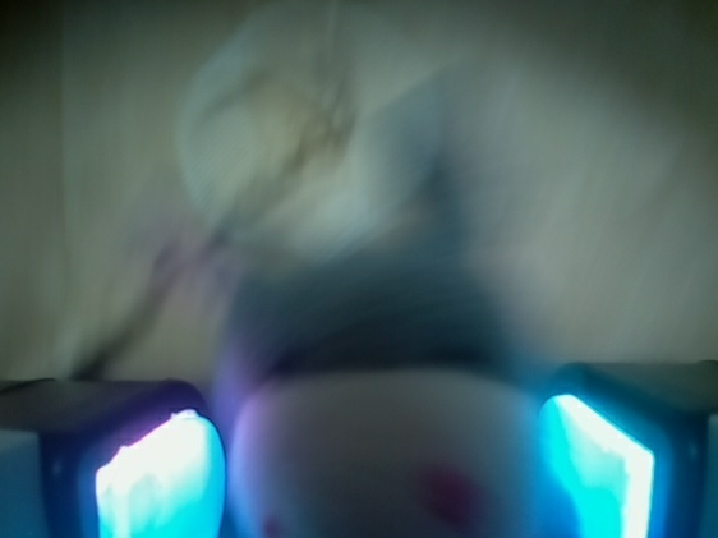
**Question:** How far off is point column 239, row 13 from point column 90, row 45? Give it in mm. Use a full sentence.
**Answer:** Between point column 90, row 45 and point column 239, row 13, the distance is 30 mm.

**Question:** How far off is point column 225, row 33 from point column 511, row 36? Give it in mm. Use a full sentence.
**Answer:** Between point column 511, row 36 and point column 225, row 33, the distance is 54 mm.

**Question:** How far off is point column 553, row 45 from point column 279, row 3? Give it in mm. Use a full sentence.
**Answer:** Between point column 279, row 3 and point column 553, row 45, the distance is 51 mm.

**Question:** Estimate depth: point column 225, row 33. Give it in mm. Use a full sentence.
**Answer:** The distance between the lens and point column 225, row 33 is 79 mm.

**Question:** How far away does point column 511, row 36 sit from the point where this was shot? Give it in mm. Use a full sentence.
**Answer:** Point column 511, row 36 lies at roughly 73 mm from the camera.

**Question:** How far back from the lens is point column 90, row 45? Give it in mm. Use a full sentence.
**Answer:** The distance between the lens and point column 90, row 45 is 77 mm.

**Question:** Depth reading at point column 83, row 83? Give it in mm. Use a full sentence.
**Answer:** The picture puts point column 83, row 83 at a depth of 77 mm.

